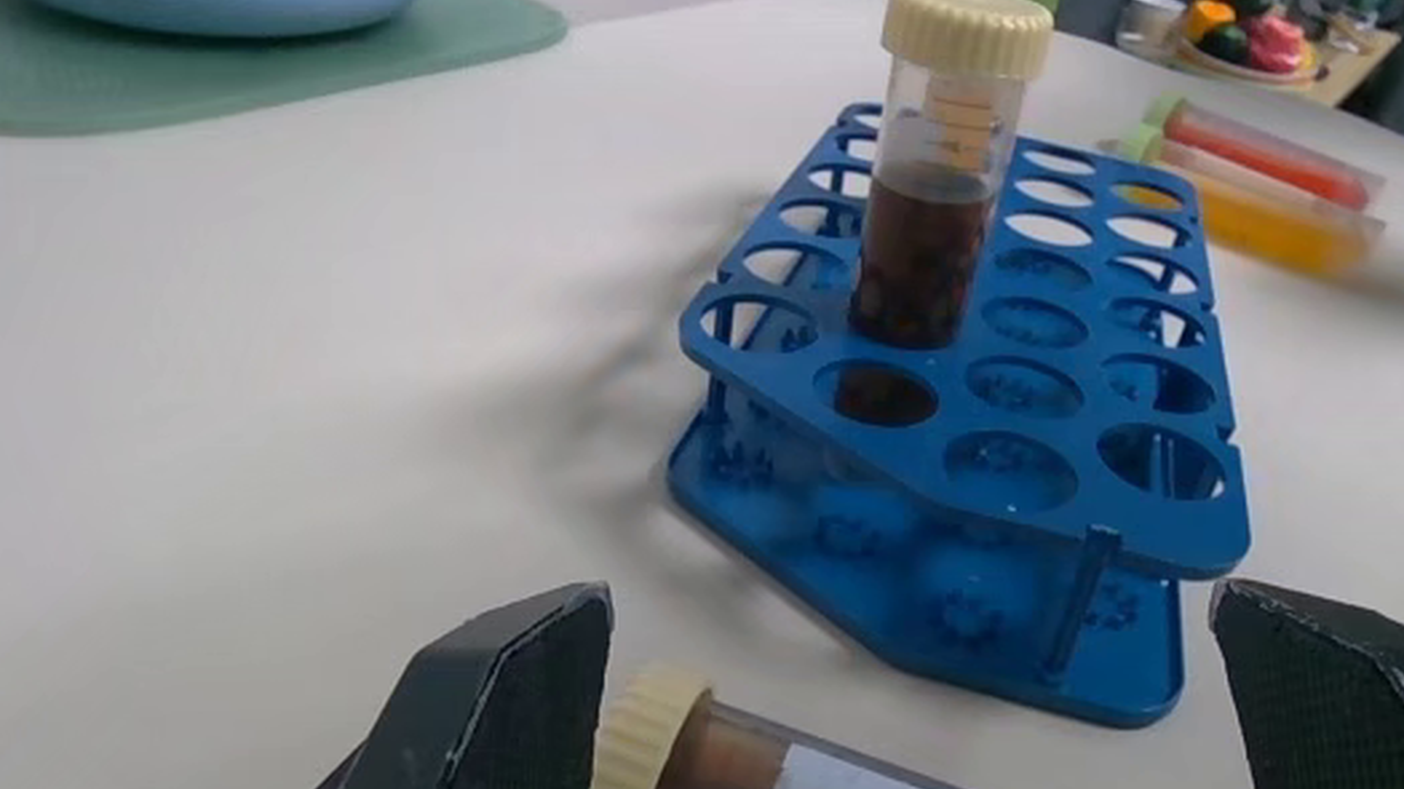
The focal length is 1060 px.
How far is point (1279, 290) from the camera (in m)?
0.43
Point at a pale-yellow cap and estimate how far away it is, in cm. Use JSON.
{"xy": [953, 28], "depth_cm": 20.3}
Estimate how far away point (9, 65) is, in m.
0.41
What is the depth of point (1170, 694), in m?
0.23
